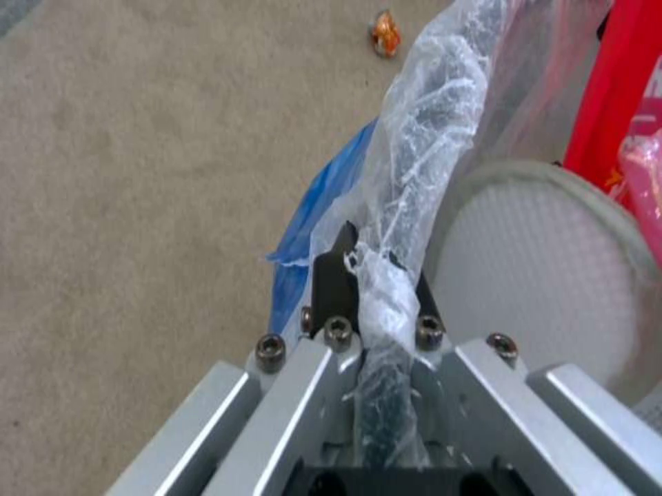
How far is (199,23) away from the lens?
2.096ft

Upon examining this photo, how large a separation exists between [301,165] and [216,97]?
0.176 m

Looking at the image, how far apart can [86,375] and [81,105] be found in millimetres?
327

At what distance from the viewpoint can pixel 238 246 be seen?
48.6cm

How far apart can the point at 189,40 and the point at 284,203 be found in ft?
1.030

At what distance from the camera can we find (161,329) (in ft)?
1.383

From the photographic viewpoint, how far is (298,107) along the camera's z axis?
1.977 feet

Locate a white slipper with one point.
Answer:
(544, 275)

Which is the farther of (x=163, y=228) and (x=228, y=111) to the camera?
(x=228, y=111)

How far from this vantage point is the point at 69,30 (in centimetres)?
57.2

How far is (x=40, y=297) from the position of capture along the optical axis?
15.86 inches

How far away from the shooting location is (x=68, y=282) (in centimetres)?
41.7

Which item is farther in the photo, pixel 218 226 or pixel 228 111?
pixel 228 111

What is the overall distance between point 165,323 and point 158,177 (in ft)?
0.577

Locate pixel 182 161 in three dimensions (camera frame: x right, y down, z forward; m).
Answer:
(-0.230, -0.103, 0.519)

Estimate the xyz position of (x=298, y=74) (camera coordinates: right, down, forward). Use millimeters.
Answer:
(-61, -248, 633)

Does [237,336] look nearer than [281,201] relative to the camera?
Yes

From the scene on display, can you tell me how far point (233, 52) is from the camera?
62.6 cm
